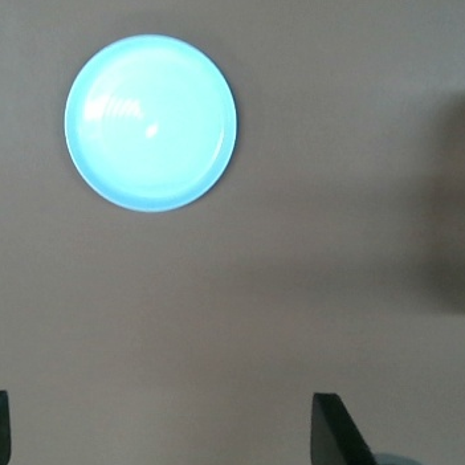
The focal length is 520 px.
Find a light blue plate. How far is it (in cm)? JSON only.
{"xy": [151, 106], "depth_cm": 56.1}
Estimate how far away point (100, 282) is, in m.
0.599
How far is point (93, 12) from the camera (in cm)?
55.0
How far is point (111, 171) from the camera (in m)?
0.574
